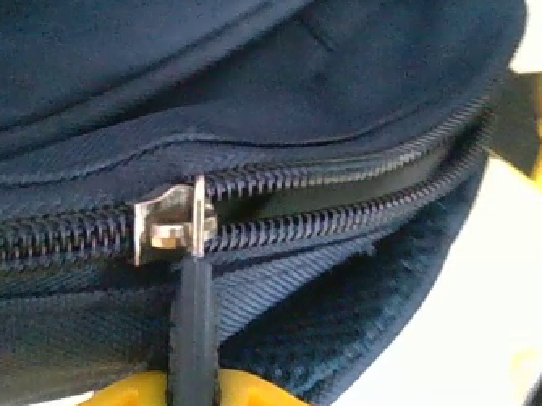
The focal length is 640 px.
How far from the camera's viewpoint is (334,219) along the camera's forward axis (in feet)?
0.35

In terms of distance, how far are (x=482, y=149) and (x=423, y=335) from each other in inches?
5.78

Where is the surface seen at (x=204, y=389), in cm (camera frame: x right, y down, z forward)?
(-0.8, 2.2, 7.7)

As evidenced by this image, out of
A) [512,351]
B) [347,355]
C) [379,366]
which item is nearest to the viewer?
[347,355]

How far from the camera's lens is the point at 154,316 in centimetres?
9.2

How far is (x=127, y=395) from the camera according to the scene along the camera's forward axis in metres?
0.08

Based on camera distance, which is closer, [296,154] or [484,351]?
[296,154]

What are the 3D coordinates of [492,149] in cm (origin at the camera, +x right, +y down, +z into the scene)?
(4.6, -1.1, 14.1)

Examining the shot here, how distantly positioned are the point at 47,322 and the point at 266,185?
37 millimetres

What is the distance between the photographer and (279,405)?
0.270ft

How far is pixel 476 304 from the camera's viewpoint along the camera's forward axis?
292mm

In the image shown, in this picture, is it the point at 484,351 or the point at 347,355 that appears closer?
the point at 347,355

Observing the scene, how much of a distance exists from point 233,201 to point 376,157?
0.03 meters

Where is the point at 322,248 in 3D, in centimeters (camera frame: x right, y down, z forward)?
(0.8, 0.7, 10.9)

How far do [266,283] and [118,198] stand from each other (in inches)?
1.22

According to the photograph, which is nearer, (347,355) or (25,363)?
(25,363)

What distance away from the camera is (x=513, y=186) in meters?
0.30

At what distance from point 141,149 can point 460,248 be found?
0.21 meters

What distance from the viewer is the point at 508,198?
0.30 m

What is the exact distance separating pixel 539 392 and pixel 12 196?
31.6 cm

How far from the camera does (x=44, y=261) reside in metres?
0.08

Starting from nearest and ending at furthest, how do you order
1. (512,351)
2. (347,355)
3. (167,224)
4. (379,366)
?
(167,224), (347,355), (379,366), (512,351)

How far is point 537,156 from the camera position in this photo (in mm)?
139
